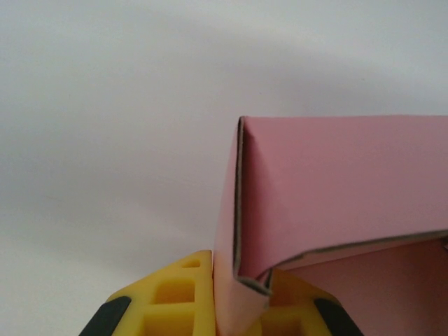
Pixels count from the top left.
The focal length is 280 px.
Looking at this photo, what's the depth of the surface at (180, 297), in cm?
about 7.3 centimeters

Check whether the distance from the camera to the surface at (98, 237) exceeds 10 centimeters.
yes

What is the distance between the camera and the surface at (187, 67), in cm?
about 25.6 centimeters

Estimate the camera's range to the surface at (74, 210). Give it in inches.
about 8.2 inches

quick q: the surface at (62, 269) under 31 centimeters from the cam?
yes

